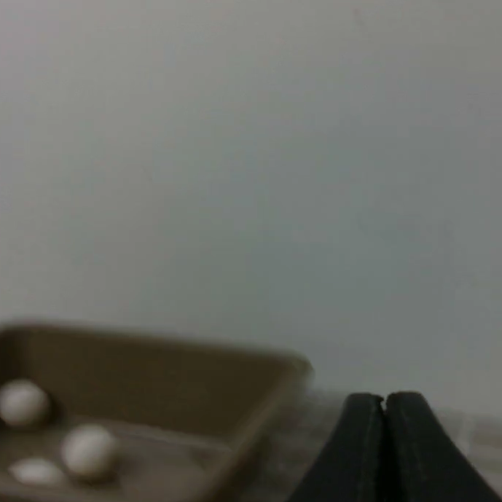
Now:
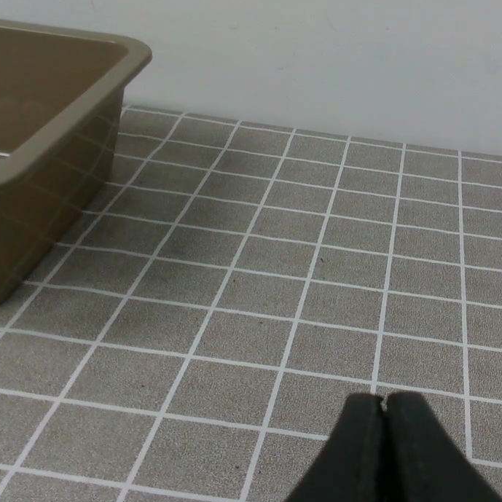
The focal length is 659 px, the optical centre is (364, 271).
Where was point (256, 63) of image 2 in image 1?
[388, 354]
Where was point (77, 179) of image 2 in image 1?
[242, 473]
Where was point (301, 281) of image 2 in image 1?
out of view
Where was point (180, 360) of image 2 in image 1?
out of view
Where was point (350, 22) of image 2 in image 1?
[469, 323]
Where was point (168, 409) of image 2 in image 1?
out of view
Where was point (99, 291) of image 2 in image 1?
out of view
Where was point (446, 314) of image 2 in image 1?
out of view
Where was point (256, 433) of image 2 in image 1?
out of view
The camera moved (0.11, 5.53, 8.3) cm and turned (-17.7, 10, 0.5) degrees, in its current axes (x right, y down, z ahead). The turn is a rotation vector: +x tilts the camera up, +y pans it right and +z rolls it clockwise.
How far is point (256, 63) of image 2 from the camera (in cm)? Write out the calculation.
Same point in image 1: (388, 354)
Lens distortion: small
Without the rotation = (388, 354) rotated by (17.7, -10, -0.5) degrees = (271, 148)
Parallax in y = 148 − 63 = 85 px
Pixels from centre = 148 − 271 = -123 px
Depth = (focal length × move down − pixels from centre × move ahead) ÷ parallax = (659 × 5.53 − (-123) × 8.3) ÷ 85 = (3644.27 − (-1020.9)) ÷ 85 = 4665.17 ÷ 85 = 54.9 cm
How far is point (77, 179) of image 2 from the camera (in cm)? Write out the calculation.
Same point in image 1: (242, 473)
Lens distortion: small
Without the rotation = (242, 473) rotated by (17.7, -10, -0.5) degrees = (127, 269)
Parallax in y = 269 − 179 = 90 px
Pixels from centre = 269 − 271 = -2 px
Depth = (focal length × move down − pixels from centre × move ahead) ÷ parallax = (659 × 5.53 − (-2) × 8.3) ÷ 90 = (3644.27 − (-16.6)) ÷ 90 = 3660.87 ÷ 90 = 40.7 cm
